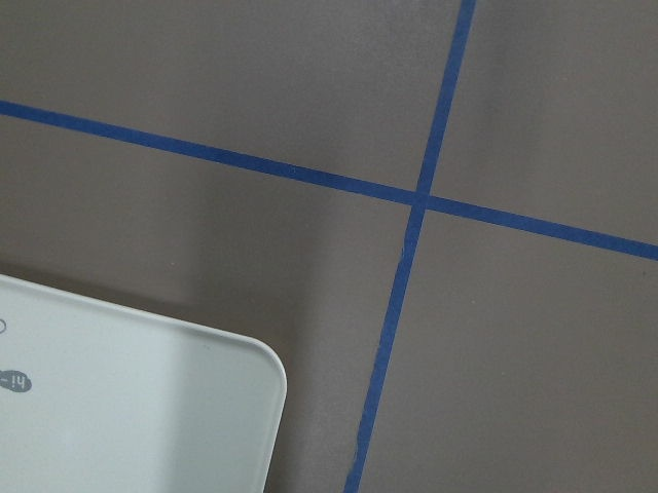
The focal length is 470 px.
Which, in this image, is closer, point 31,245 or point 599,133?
point 599,133

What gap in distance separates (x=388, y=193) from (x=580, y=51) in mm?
166

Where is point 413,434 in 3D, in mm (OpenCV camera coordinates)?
(62, 140, 348)

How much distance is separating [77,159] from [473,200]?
0.292 m

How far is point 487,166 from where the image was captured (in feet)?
1.105

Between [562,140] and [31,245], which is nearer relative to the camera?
[562,140]

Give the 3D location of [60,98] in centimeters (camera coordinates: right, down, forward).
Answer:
(-19.9, -10.9, 35.0)

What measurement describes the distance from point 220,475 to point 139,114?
274 millimetres

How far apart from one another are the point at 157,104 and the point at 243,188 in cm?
8.8

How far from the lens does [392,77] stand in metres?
0.338

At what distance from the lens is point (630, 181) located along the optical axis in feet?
1.091

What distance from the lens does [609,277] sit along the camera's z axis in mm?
336

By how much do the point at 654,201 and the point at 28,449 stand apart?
0.495m

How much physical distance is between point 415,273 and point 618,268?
0.468 feet

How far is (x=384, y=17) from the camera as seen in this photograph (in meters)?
0.336

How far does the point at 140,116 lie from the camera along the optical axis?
1.141 feet

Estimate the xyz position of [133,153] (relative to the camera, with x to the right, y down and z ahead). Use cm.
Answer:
(-14.4, -6.7, 34.9)

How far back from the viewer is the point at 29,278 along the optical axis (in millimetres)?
357

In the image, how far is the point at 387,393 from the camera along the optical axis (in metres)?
0.347

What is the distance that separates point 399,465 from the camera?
1.145 ft
